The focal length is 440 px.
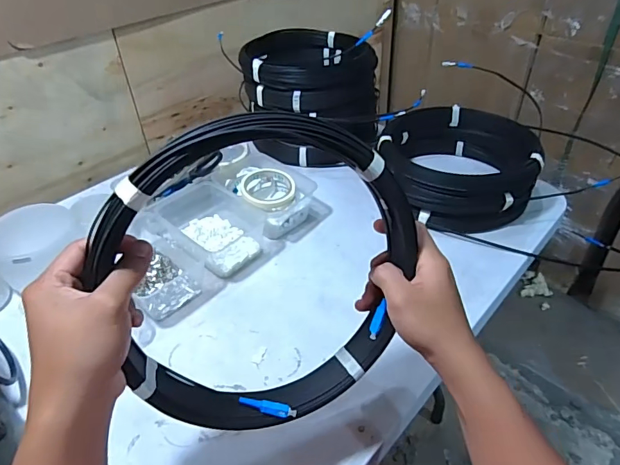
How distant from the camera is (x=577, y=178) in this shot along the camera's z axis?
133.4 cm

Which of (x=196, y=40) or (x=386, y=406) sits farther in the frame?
(x=196, y=40)

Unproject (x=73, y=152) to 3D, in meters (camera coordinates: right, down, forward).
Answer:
(-0.516, -0.174, 0.959)

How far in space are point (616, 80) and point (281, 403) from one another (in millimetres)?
1238

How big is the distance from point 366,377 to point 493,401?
19.8 cm

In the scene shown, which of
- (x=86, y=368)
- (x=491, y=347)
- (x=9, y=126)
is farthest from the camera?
(x=491, y=347)

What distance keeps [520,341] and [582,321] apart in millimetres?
234

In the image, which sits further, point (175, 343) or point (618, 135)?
point (618, 135)

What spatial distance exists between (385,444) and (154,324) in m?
0.353

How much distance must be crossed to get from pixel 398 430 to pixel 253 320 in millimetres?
245

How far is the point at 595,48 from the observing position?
1.144 m

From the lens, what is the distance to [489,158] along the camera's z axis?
86.9 cm

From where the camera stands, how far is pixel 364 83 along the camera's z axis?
91.6 centimetres

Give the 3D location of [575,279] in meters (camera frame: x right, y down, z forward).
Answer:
(0.919, 0.161, 1.523)

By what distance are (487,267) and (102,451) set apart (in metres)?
0.563

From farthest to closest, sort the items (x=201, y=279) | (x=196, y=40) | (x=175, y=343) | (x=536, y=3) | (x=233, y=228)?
(x=536, y=3) > (x=196, y=40) > (x=233, y=228) > (x=201, y=279) > (x=175, y=343)

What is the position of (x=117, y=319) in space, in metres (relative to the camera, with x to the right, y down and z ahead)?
(-0.130, 0.059, 0.298)

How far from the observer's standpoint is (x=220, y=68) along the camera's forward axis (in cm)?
116.2

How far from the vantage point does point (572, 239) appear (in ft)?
4.708

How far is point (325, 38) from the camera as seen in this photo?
0.999 meters

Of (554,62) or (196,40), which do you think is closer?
(196,40)

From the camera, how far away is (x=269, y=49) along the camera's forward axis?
0.961m

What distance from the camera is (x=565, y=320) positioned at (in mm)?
1460
